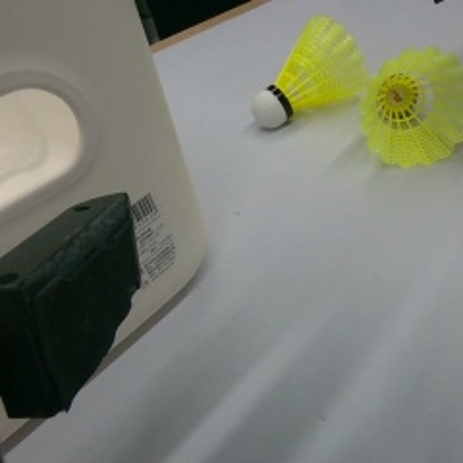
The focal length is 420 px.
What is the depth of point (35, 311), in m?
0.064
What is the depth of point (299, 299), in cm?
18.6
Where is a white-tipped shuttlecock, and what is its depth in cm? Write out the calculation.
Pixel: (313, 74)
Edges: (284, 63), (338, 100)
Size in pixels = sqrt((338 - 284)**2 + (100 - 63)**2) = 65 px
Real size ~ 4.7 cm
Distance = focal length * real size / size in pixels = 420 * 4.7 / 65 = 30.4 cm
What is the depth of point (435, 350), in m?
0.160
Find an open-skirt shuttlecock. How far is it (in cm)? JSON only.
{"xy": [419, 107], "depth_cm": 24.2}
